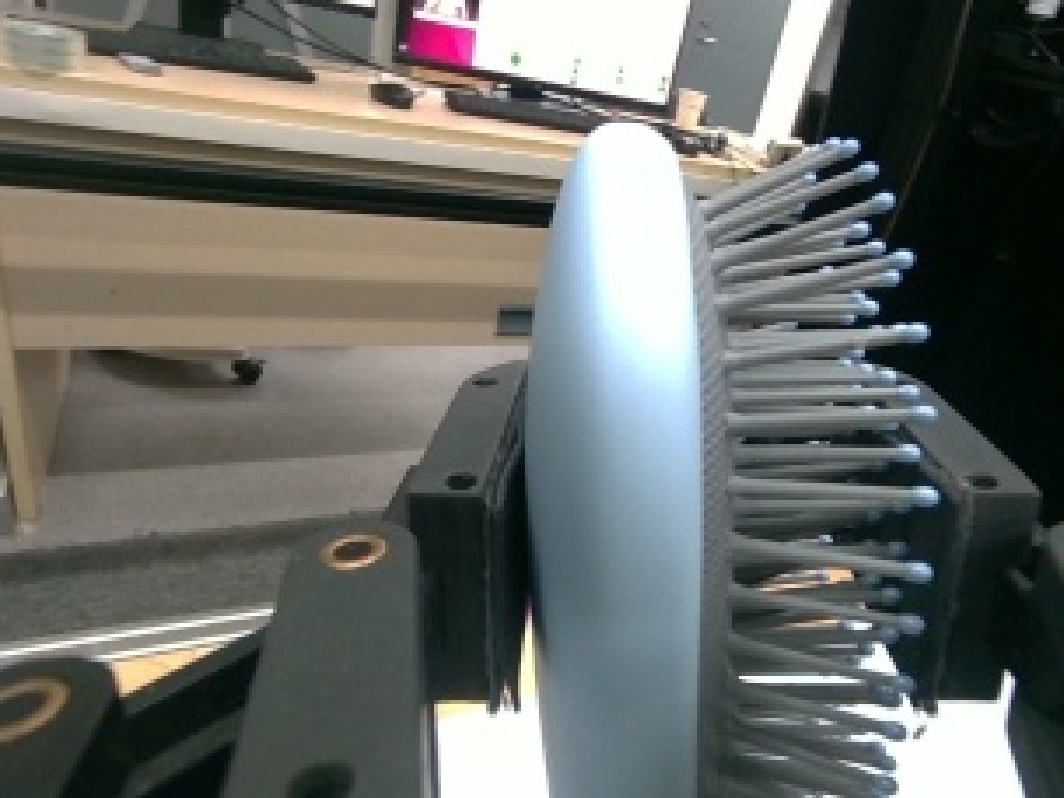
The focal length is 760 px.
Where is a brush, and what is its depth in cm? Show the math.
Position in the image: (771, 698)
Opposite edges: (526, 460), (918, 460)
Apparent size = 918 − 526 = 392 px
True size ≈ 4.5 cm
Distance = focal length × true size ÷ apparent size = 760 × 4.5 ÷ 392 = 8.7 cm
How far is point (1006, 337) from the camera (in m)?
1.348
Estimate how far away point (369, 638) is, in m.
0.060
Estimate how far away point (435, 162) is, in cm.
124.7
